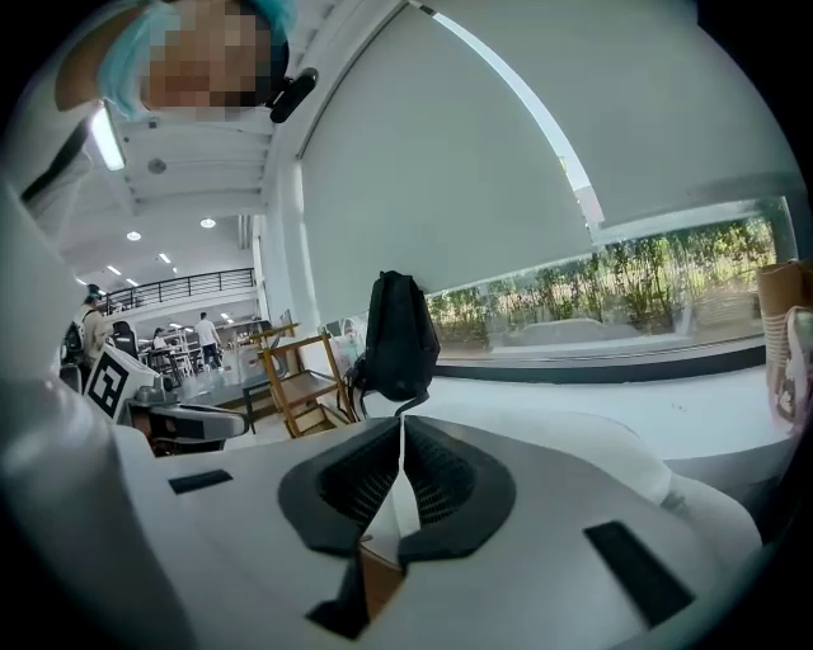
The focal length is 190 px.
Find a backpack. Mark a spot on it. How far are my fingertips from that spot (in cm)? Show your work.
Where the fingertips would meet: at (397, 408), depth ≈ 10.7 cm
Backpack: at (398, 337), depth ≈ 68.1 cm
Forward = object depth - fingertip depth = 68.1 - 10.7 = 57.4 cm
Right of the fingertips ≈ -3.1 cm
Down from the fingertips ≈ 1.3 cm
Straight-line distance = √(forward² + right² + down²) = √(57.4² + (-3.1)² + 1.3²) = 57.5 cm
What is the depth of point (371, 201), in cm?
82.4
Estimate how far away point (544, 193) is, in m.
0.375
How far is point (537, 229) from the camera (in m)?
0.415
